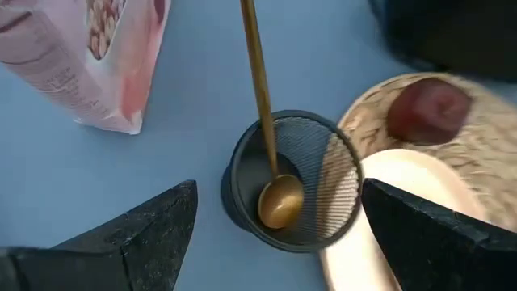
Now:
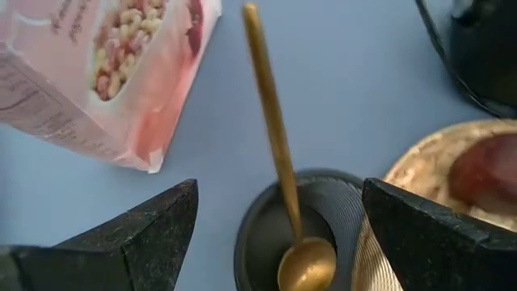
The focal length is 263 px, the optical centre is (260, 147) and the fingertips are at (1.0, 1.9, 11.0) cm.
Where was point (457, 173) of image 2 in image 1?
[392, 116]
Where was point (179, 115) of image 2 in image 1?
[151, 78]
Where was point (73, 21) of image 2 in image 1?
out of view
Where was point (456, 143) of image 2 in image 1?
[391, 93]
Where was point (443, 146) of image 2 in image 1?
[382, 96]
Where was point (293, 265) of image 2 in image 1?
[271, 197]
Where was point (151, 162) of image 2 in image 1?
[133, 123]
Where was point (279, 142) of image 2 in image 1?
[261, 85]
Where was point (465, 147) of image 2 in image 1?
[397, 95]
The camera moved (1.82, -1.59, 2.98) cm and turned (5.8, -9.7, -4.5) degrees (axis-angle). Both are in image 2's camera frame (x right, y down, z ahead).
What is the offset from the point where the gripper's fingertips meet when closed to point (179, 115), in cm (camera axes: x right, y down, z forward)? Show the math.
Match in image 1: (151, 78)
Lens distortion: small
With the camera's turn undone = (151, 78) rotated by (-5.8, 9.7, 4.5) degrees = (206, 103)
Disparity in x = 206 − 179 = 27 px
Pixels from centre = 206 − 260 = -54 px
Depth = (focal length × move right − pixels from centre × move ahead) ÷ disparity = (263 × 1.82 − (-54) × 2.98) ÷ 27 = (478.66 − (-160.92)) ÷ 27 = 639.58 ÷ 27 = 23.7 cm
Right of the camera = (x − centre x) × depth ÷ focal length = (179 − 260) × 23.7 ÷ 263 = -7.3 cm
Down from the camera = (y − centre y) × depth ÷ focal length = (115 − 147) × 23.7 ÷ 263 = -2.9 cm
Offset = (right, down, depth) − fingertips = (-7.3, -2.9, 23.7) − (1.0, 1.9, 11.0) = (-8.3, -4.8, 12.7) cm
Between the fingers? no
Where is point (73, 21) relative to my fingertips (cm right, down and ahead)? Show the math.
Match in image 1: out of view, so can't triangulate
Depth by eye ≈ 9.9 cm
Right of the camera ≈ -7.2 cm
Down from the camera ≈ -4.9 cm
Offset = (right, down, depth) − fingertips = (-7.2, -4.9, 9.9) − (1.0, 1.9, 11.0) = (-8.2, -6.8, -1.1) cm
Between the fingers? no
